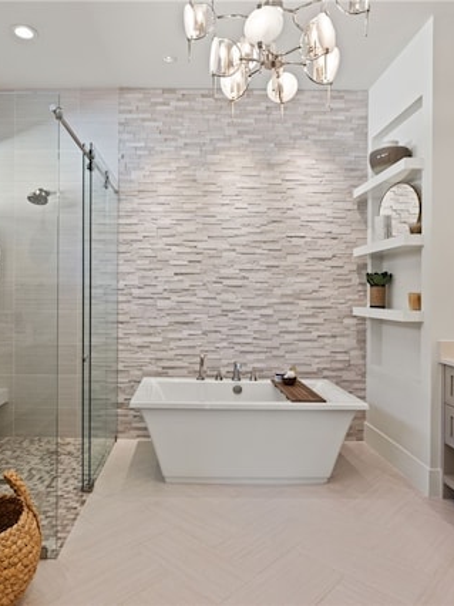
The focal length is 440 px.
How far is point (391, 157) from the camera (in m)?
3.068
